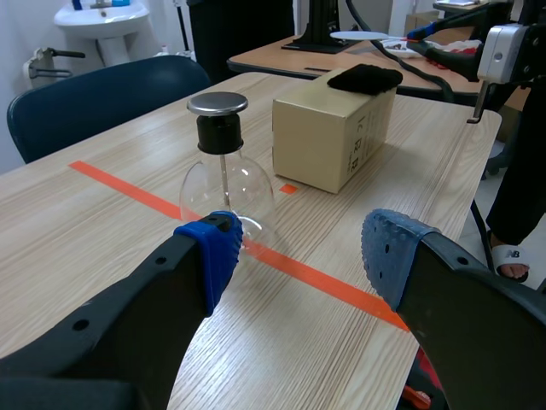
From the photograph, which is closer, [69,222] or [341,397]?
[341,397]

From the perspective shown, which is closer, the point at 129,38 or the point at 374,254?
the point at 374,254

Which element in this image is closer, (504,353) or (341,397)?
(504,353)

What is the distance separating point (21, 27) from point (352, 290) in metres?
2.76

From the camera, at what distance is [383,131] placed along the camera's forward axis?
50.4 cm

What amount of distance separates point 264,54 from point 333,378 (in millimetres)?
975

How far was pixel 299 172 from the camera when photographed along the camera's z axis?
17.38 inches

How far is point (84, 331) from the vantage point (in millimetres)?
69

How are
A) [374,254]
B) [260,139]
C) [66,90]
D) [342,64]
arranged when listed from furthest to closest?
[342,64], [66,90], [260,139], [374,254]

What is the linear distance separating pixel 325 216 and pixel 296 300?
125 mm

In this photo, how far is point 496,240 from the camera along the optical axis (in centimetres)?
126.1

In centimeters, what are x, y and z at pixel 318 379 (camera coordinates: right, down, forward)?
(3.2, 12.4, 24.6)

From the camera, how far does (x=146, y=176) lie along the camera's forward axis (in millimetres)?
480

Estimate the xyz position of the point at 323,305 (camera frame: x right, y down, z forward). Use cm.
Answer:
(4.3, 8.3, 29.8)

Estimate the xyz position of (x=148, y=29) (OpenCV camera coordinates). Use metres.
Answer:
(-0.877, -1.255, 2.285)

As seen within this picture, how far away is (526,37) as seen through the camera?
262 millimetres

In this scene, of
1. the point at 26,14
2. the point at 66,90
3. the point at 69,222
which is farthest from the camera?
the point at 26,14

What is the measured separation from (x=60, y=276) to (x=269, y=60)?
0.82m

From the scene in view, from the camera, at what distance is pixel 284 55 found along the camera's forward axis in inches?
38.73

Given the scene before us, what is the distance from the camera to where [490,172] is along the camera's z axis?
1.75 metres

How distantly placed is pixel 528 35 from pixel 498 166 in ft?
5.72

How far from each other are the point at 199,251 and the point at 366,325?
21.5 centimetres

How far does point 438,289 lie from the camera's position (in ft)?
0.31
